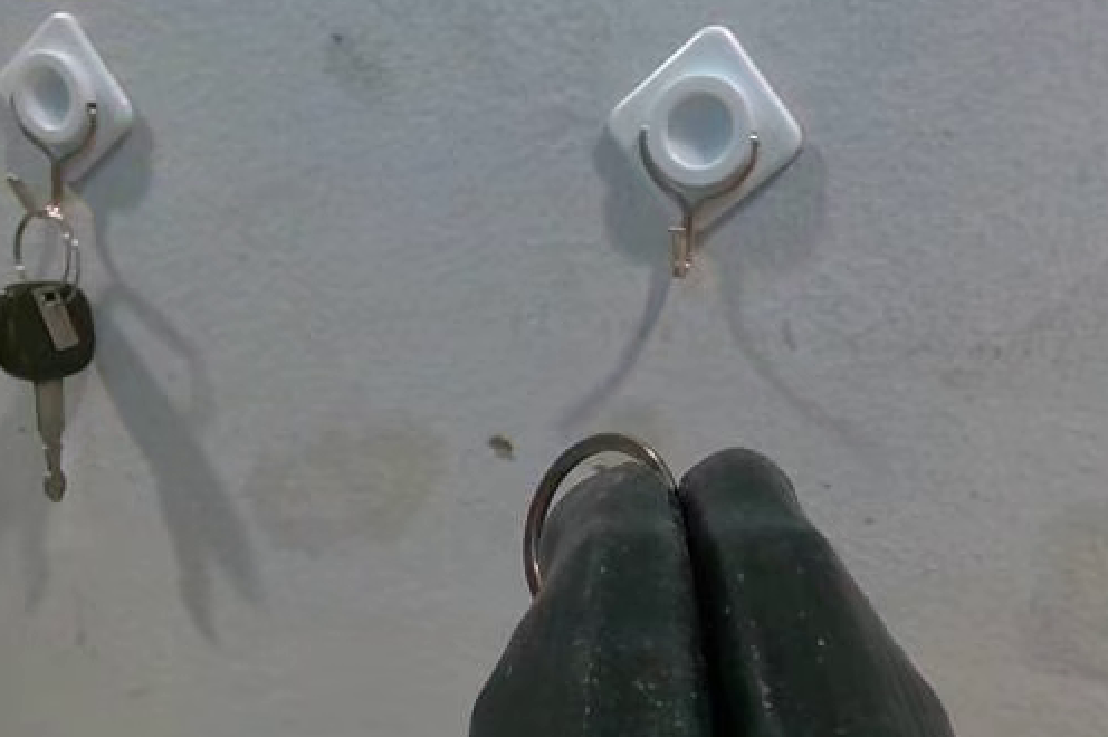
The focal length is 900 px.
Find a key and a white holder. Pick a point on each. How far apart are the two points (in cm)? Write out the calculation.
Key: at (43, 320), depth ≈ 32.5 cm
White holder: at (56, 74), depth ≈ 31.5 cm
Gap across the image ≈ 8.5 cm
Depth gap = 32.5 - 31.5 = 1.0 cm
Distance = √(gap across the image² + depth gap²) = √(8.5² + 1.0²) = 8.6 cm
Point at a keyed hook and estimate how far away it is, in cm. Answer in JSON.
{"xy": [682, 233], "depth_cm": 27.3}
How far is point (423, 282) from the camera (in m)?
0.304
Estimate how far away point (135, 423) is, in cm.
35.5
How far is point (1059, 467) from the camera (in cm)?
26.0
